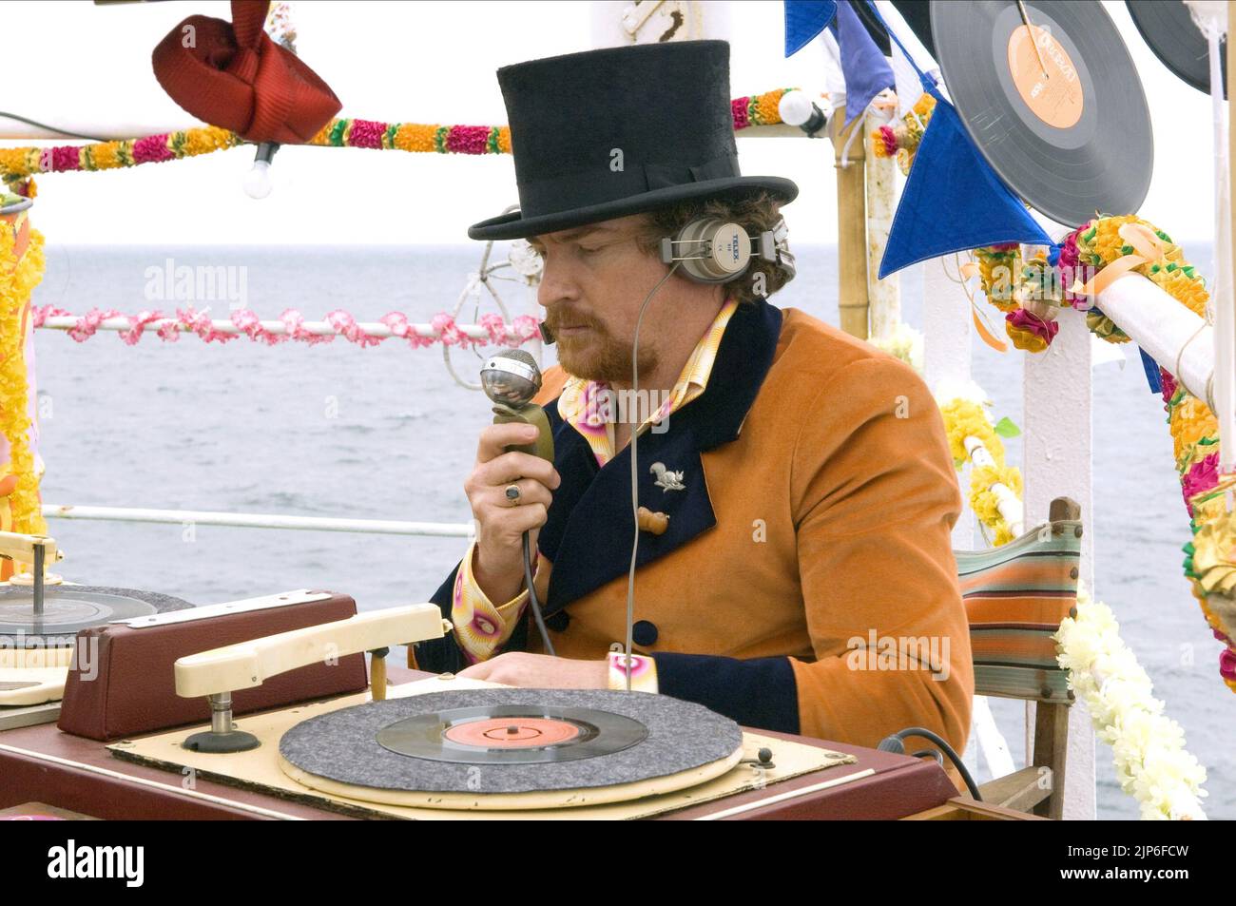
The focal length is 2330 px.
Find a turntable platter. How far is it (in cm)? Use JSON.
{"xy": [510, 748], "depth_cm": 151.1}
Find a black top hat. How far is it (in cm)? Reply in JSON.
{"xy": [628, 123], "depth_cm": 215.1}
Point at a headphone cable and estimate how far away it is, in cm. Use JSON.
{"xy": [634, 472], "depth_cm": 199.9}
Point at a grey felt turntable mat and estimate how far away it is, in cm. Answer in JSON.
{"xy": [395, 770], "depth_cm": 147.0}
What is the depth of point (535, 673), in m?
1.916
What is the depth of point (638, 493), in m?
2.162
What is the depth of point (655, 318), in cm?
218.4
